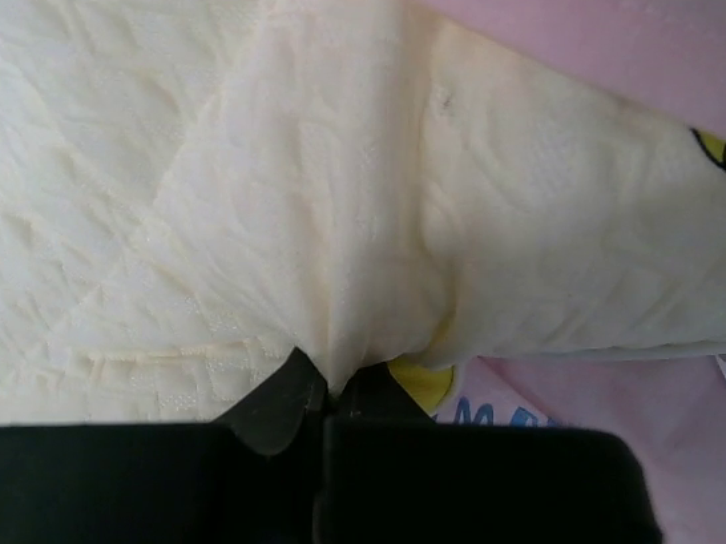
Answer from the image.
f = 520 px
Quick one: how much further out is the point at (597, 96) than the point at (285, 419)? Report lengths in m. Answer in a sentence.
I'd say 0.064 meters.
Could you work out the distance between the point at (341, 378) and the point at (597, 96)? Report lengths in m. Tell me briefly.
Roughly 0.106 meters.
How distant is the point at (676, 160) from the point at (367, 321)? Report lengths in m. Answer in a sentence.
It's about 0.095 meters.
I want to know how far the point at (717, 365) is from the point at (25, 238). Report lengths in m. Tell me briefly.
Estimated: 0.269 meters.
